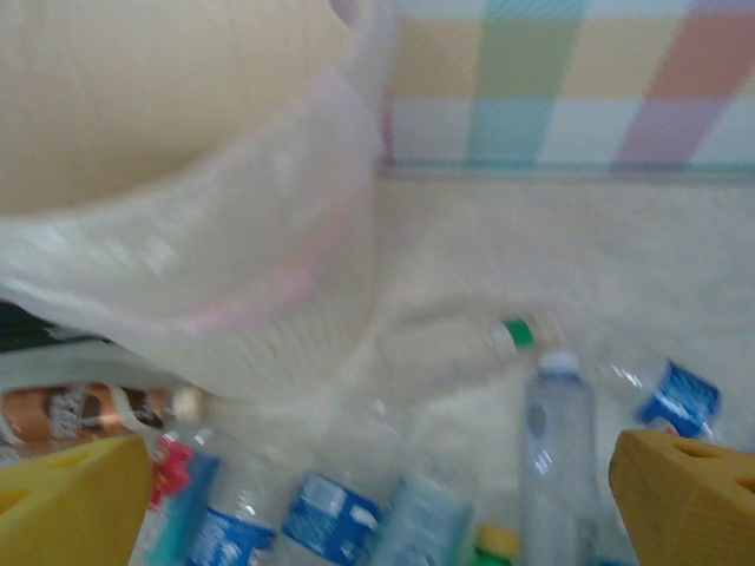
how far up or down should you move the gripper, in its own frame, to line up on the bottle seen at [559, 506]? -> 21.4 centimeters down.
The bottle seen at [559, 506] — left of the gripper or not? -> No.
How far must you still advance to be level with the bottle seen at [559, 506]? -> 15.7 centimeters.
